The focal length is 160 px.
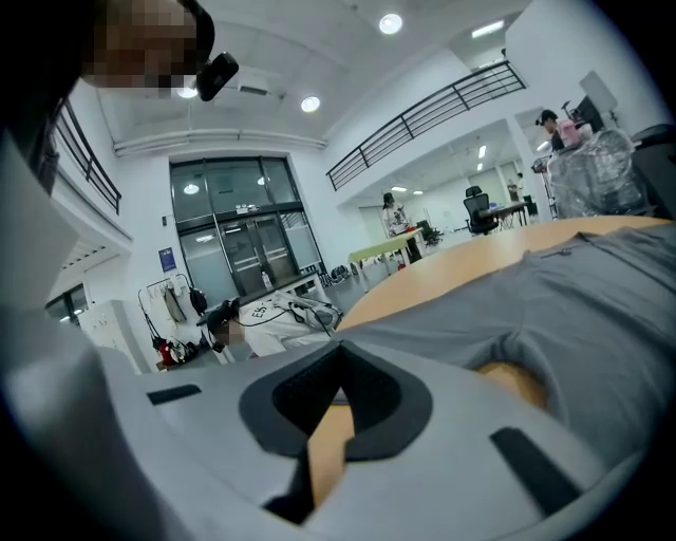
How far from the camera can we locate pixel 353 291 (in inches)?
130.04

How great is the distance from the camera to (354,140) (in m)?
4.26

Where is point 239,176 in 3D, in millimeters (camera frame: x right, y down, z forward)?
(-2904, -2502, 3777)

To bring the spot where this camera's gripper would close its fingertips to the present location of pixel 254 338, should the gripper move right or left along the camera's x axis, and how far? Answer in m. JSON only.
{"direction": "left", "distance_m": 0.430}

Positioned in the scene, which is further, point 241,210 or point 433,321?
point 241,210

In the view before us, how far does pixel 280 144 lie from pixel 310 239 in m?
3.31

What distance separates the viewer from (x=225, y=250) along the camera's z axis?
3321mm

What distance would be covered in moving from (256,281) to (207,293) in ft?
3.90

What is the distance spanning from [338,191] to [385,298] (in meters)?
5.53

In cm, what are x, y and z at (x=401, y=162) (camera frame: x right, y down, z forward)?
(154.8, -258.8, 349.1)

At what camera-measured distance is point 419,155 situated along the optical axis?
123.48 inches

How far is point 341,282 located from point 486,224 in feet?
11.94

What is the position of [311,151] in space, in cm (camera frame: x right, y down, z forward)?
(-107.0, -406.9, 500.7)

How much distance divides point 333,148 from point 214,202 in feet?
13.75

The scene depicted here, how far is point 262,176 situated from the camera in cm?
422.6

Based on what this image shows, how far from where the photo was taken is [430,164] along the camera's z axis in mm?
3761

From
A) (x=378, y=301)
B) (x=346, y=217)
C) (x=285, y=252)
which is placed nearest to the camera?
(x=378, y=301)

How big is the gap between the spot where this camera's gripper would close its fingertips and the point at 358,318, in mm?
247

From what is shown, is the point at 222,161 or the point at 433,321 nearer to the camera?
the point at 433,321

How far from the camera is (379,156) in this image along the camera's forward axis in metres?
3.94

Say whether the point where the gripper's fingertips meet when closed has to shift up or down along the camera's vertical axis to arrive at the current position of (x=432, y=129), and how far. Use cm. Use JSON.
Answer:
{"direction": "up", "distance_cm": 313.4}

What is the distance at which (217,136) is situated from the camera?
279.6cm

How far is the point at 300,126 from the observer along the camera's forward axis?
4176mm

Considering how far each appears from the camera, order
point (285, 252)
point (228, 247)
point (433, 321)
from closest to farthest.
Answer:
point (433, 321) < point (228, 247) < point (285, 252)

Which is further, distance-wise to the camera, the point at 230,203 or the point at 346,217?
the point at 346,217

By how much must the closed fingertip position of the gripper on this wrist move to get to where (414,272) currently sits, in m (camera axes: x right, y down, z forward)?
(0.253, -0.027, 0.396)

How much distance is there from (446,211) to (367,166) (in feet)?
14.18
